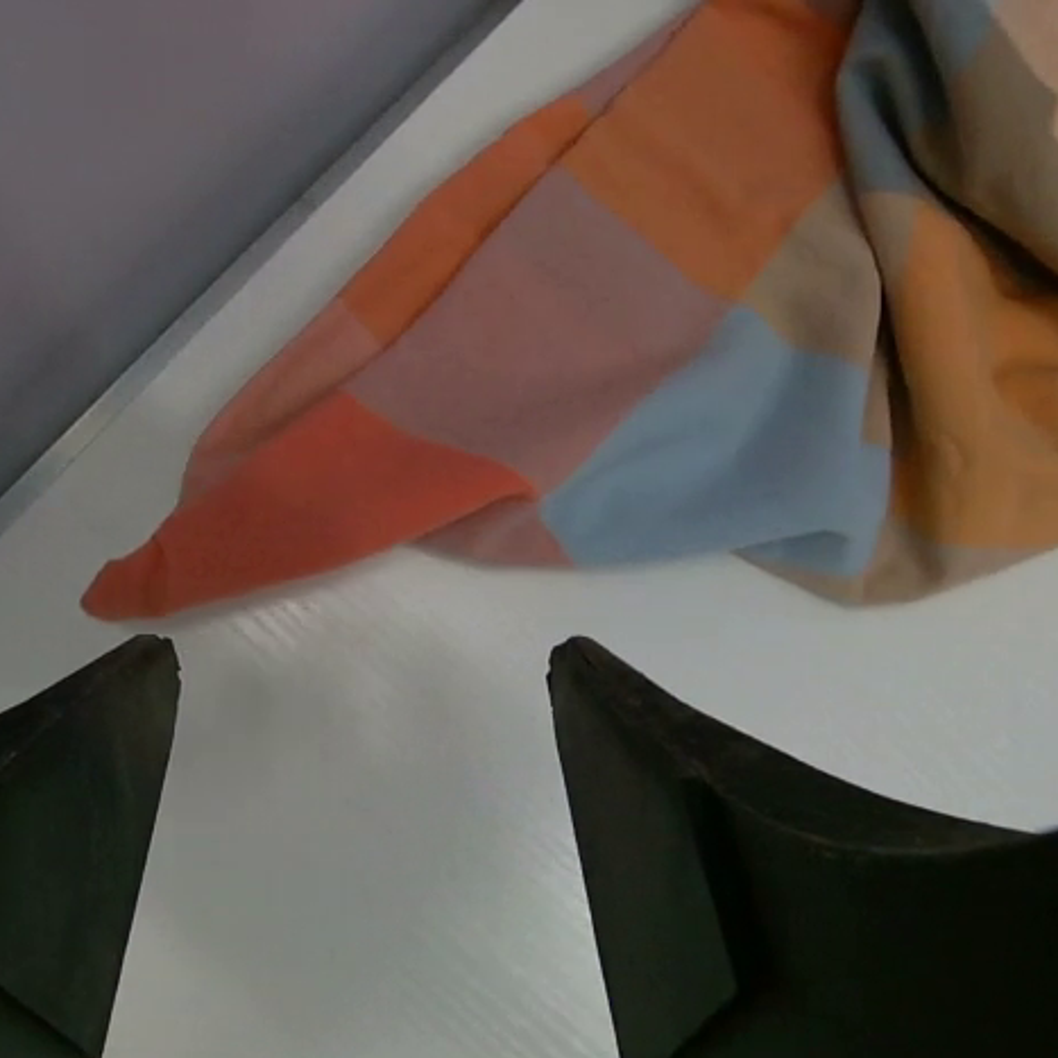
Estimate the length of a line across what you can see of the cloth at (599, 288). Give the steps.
Physical span: about 16.1 cm
Edge pixels: (595, 80), (605, 563)
Apparent span = sqrt((605 - 595)^2 + (563 - 80)^2) = 483 px
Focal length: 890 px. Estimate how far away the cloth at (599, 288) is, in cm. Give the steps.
Depth = focal length * physical span / apparent span = 890 * 16.1 / 483 = 29.7 cm
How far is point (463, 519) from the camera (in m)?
0.267
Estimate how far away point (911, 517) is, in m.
0.277
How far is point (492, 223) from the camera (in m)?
0.284
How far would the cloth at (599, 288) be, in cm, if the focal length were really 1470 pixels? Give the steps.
Depth = focal length * physical span / apparent span = 1470 * 16.1 / 483 = 49.0 cm
